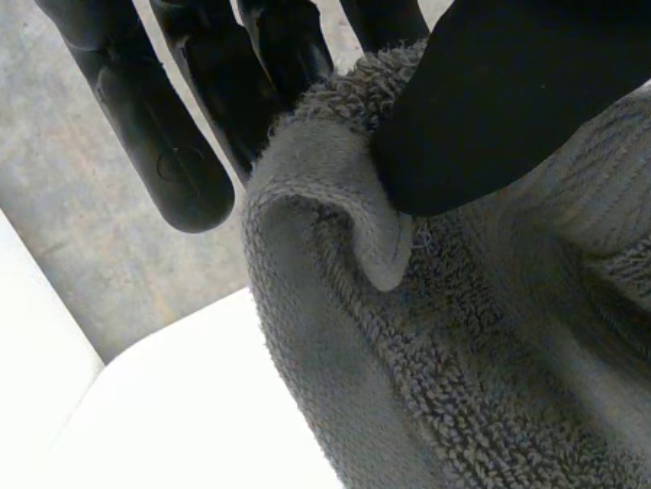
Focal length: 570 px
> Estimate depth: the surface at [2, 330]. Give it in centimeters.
51.8 cm.
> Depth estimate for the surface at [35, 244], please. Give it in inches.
Looks like 24.7 in.
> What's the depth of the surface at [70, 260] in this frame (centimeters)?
That's 63.5 cm.
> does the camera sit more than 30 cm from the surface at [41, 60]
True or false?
True
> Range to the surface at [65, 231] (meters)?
0.626 m.
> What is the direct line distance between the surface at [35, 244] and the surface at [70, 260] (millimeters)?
approx 39 mm
